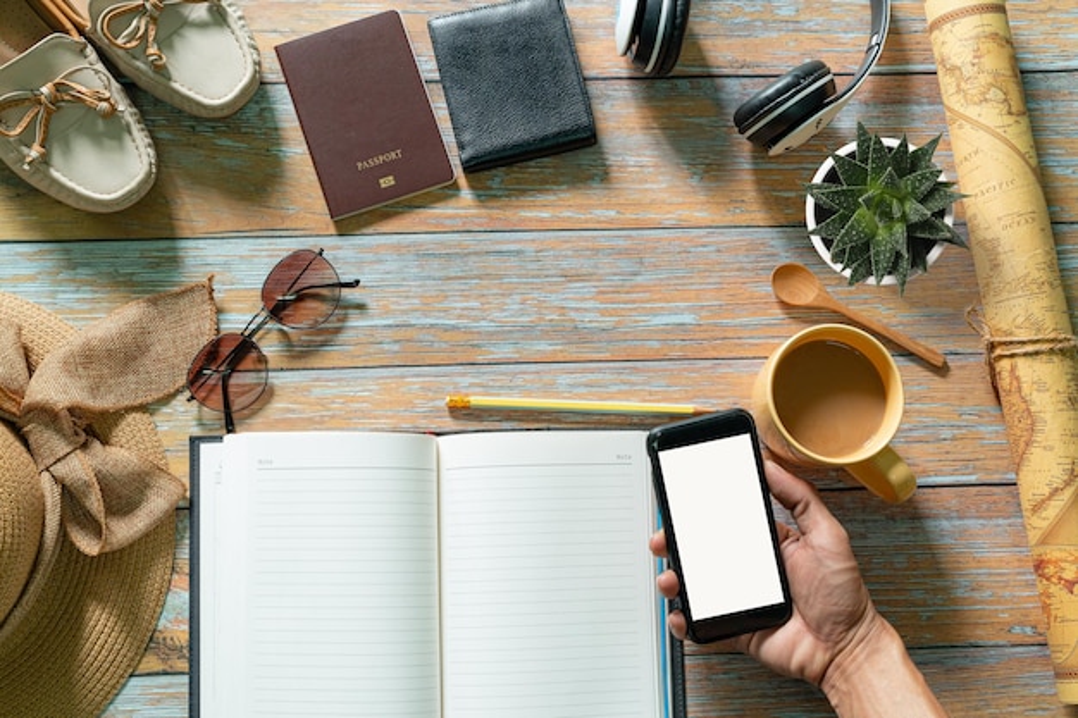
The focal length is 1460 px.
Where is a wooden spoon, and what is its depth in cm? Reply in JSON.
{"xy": [818, 297], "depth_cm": 99.2}
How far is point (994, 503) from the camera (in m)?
1.00
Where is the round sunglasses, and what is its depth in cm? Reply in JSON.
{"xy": [240, 352], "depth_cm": 98.6}
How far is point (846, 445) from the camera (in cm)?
94.1
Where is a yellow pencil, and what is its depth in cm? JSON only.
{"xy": [567, 405], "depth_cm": 98.2}
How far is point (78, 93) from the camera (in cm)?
96.7
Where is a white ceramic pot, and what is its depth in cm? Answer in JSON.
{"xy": [820, 240], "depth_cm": 98.4}
